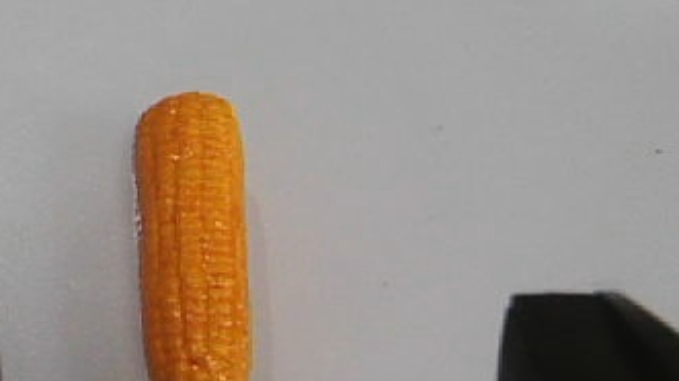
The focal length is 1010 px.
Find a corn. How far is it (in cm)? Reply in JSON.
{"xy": [187, 136], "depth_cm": 38.7}
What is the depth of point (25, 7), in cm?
47.8
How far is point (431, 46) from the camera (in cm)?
48.4
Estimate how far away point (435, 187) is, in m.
0.435
